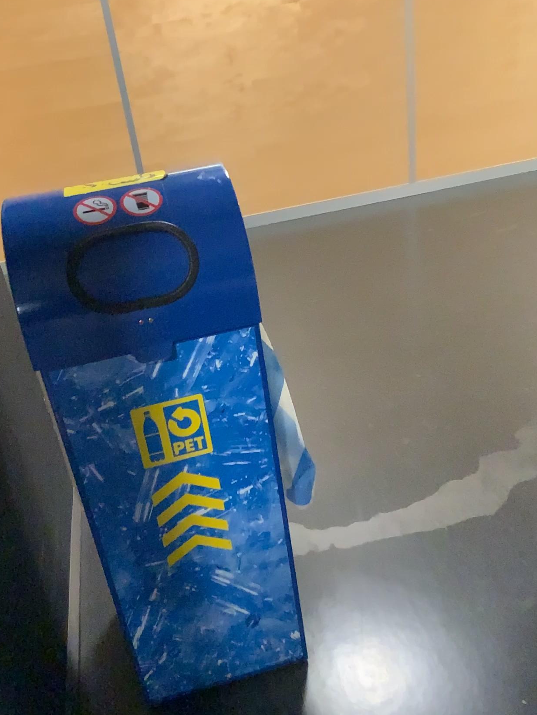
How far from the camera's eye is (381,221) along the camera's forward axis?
4003 millimetres

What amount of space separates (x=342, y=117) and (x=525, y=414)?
2403mm

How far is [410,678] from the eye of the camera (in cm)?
151

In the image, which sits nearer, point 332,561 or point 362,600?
point 362,600

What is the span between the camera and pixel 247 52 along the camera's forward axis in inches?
147

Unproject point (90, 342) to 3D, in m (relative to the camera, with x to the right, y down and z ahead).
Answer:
(-0.29, -0.02, 1.11)

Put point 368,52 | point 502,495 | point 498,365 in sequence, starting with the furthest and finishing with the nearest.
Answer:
point 368,52, point 498,365, point 502,495

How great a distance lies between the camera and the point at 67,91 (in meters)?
3.62

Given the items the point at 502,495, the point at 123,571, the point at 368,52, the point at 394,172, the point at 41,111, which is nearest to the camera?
the point at 123,571

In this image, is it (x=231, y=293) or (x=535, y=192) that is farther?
(x=535, y=192)

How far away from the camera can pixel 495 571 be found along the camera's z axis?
1.72 metres

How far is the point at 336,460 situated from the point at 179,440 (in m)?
1.01

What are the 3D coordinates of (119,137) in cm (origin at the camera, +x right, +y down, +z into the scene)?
(-82, -122, 379)

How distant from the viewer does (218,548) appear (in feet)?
4.53

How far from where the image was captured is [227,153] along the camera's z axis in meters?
3.98

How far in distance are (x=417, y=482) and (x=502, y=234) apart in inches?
78.3

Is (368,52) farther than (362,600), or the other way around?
(368,52)

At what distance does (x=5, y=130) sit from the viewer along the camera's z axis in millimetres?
3661

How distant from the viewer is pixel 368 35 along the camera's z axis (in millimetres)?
3843

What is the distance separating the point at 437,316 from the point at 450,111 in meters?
1.86

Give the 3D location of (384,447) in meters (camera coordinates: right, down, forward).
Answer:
(0.36, 0.28, 2.20)

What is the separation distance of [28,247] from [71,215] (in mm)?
90

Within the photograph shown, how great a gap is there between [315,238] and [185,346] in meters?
2.85
